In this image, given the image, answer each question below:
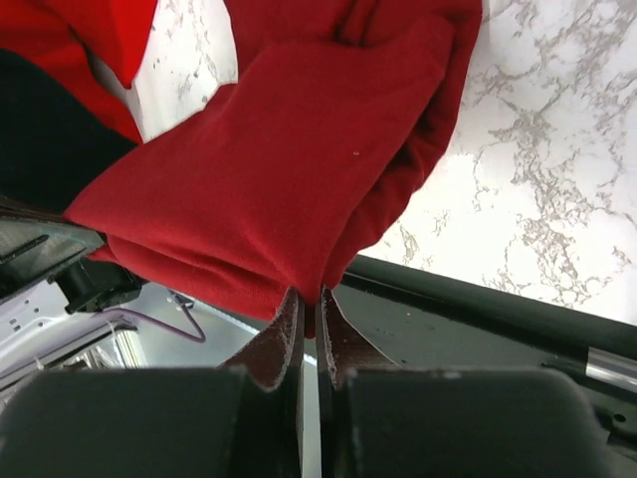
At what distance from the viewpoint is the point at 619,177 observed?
0.211 meters

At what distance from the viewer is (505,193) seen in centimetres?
25.3

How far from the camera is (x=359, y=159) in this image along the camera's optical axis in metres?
0.193

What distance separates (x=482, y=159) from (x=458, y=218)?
0.046 meters

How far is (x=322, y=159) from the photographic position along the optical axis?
19.5 cm

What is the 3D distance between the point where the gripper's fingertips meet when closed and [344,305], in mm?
248

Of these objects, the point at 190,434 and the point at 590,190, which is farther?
the point at 590,190

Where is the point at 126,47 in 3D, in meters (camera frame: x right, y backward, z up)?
(-0.229, -0.465, 0.233)

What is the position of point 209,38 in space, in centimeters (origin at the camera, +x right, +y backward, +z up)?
(-10.4, -37.5, 19.6)

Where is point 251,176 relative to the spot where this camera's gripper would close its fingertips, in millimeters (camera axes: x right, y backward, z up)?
(-31, -45, 52)

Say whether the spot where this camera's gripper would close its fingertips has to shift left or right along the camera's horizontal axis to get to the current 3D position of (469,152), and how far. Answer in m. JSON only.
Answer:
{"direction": "right", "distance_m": 0.104}

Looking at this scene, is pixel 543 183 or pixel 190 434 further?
pixel 543 183

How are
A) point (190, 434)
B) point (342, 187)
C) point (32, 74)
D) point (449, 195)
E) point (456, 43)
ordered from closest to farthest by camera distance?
1. point (190, 434)
2. point (342, 187)
3. point (456, 43)
4. point (449, 195)
5. point (32, 74)

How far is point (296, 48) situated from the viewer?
0.263 m

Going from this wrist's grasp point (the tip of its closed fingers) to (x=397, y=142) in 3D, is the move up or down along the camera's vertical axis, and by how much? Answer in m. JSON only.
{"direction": "up", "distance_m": 0.072}

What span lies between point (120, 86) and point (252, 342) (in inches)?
21.24

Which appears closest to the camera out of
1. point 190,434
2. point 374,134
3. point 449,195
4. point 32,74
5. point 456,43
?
point 190,434

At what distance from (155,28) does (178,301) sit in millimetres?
401

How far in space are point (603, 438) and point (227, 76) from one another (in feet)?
1.397

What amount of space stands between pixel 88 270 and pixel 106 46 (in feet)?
0.934

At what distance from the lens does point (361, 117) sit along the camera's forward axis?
21.5 cm

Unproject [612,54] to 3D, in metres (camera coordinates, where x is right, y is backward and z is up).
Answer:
(0.149, -0.194, 0.093)

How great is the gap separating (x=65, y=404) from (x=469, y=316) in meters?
0.315

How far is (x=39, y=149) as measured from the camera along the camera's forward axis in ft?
1.466

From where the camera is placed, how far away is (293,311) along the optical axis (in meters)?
0.114

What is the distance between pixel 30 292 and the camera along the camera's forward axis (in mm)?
473

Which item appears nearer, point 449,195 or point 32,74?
point 449,195
